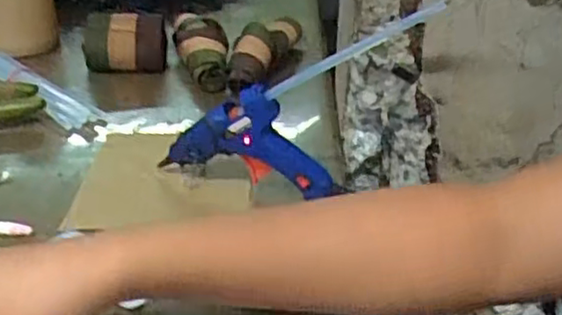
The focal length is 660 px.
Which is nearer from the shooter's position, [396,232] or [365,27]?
[396,232]

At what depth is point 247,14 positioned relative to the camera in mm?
884

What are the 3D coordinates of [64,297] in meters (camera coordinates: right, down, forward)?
(-0.099, 0.065, 0.334)

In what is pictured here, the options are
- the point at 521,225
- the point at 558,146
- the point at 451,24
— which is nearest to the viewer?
the point at 521,225

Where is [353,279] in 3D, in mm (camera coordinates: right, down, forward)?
(39, 64, 350)

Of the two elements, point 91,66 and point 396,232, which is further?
point 91,66

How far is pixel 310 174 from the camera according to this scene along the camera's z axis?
0.521 metres

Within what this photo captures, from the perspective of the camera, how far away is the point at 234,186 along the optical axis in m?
0.568

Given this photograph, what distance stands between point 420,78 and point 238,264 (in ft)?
0.717

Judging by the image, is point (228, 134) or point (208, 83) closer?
point (228, 134)

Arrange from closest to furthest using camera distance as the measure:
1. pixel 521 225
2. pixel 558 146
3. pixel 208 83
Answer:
pixel 521 225, pixel 558 146, pixel 208 83

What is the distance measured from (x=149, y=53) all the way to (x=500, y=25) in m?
0.420

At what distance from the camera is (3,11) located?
0.794 metres

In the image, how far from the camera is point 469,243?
33.7 centimetres

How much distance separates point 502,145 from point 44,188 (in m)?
0.366

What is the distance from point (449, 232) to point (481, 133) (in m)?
0.192

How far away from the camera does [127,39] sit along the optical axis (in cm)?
73.0

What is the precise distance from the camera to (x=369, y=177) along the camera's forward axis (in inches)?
24.29

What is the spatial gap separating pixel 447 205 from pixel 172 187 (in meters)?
0.279

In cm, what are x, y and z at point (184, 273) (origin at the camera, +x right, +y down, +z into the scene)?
(-4.7, 5.7, 34.6)

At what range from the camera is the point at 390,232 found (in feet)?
1.141

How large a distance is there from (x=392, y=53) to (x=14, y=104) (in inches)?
14.43

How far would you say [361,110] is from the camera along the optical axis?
580mm
